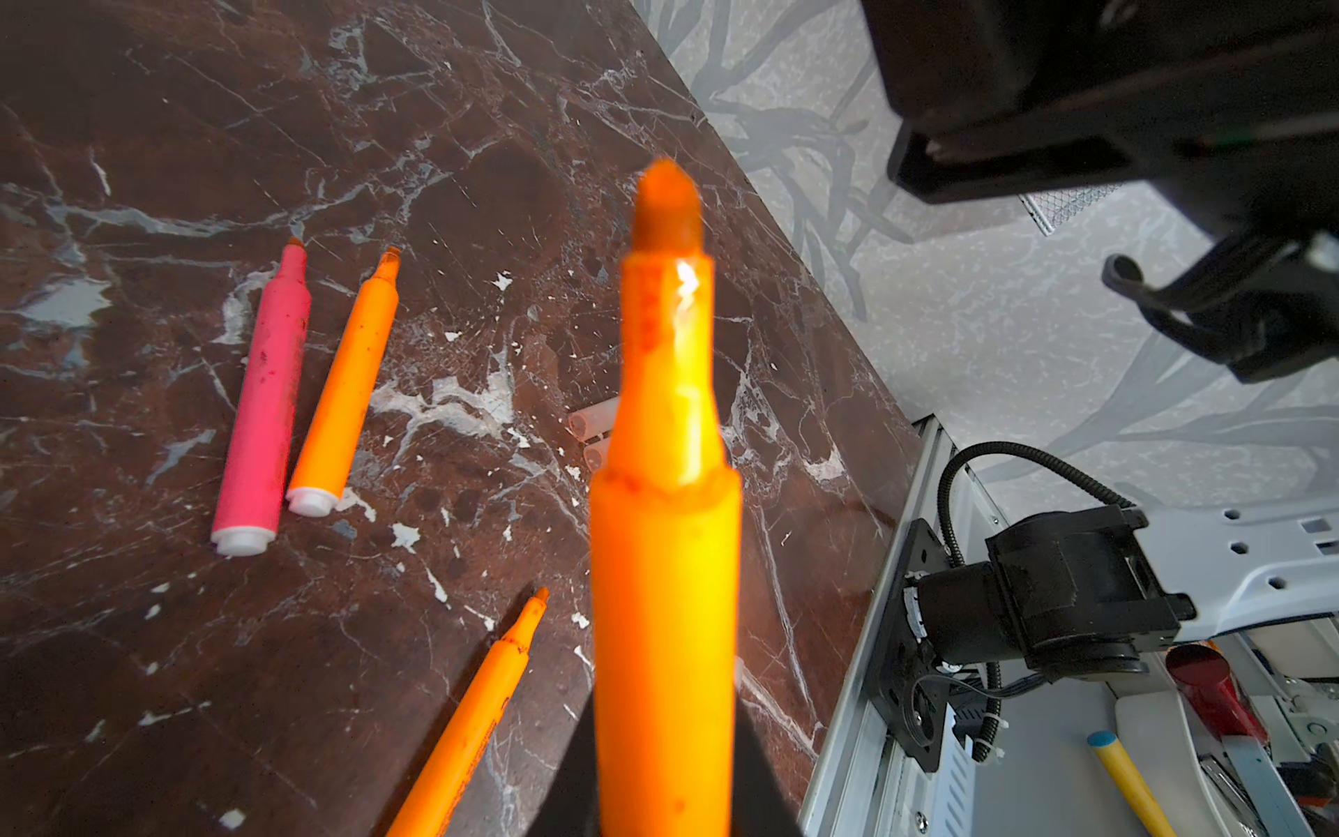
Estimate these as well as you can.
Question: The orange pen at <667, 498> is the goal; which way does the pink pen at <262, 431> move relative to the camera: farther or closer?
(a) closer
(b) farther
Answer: a

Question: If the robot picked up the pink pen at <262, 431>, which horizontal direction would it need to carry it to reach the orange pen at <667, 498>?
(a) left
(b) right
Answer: b

